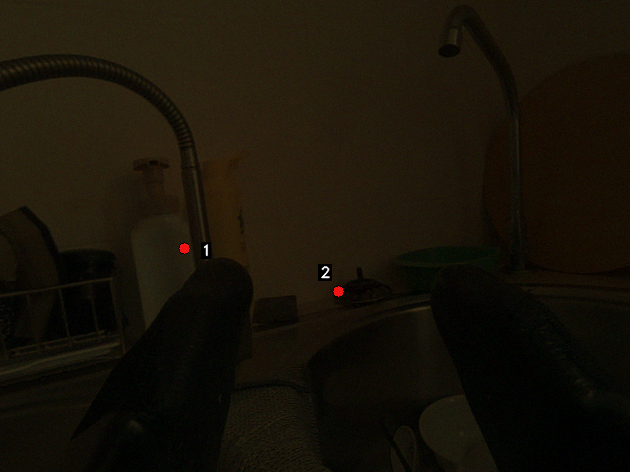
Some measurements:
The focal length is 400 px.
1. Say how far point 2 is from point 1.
222mm.
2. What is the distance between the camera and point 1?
396mm.
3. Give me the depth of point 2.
538mm.
